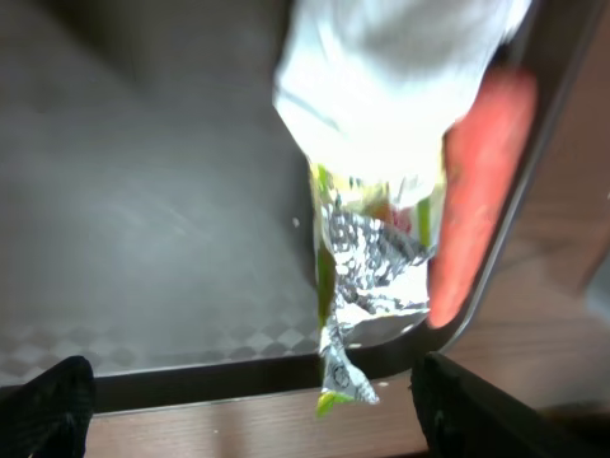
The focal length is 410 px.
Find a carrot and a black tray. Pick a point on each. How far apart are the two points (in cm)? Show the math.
Carrot: pixel (487, 138), depth ≈ 15.1 cm
Black tray: pixel (78, 218), depth ≈ 16.9 cm
Difference in the image plane ≈ 16.1 cm
Depth difference = 16.9 − 15.1 = 1.8 cm
Distance = √(difference in the image plane² + depth difference²) = √(16.1² + 1.8²) = 16.2 cm
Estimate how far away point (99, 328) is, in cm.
20.2
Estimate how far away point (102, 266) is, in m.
0.18
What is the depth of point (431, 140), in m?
0.15
